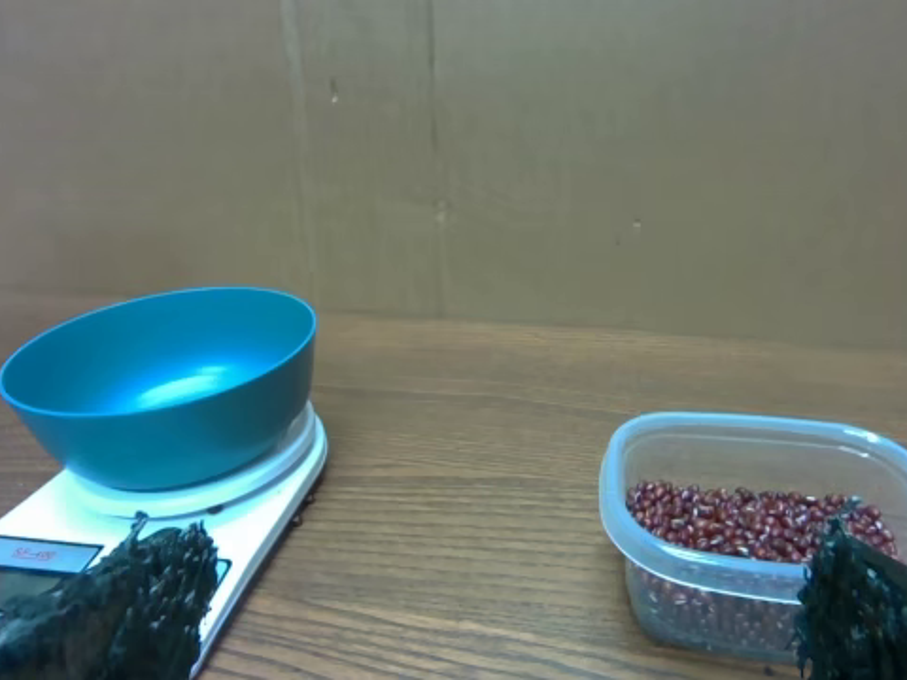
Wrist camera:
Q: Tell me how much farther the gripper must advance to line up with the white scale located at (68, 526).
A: 18.7 cm
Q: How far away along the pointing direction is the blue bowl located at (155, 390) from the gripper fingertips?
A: 29.2 cm
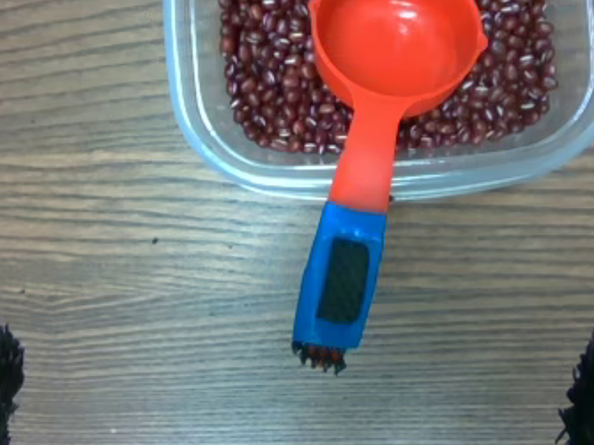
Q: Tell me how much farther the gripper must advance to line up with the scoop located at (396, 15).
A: 16.5 cm
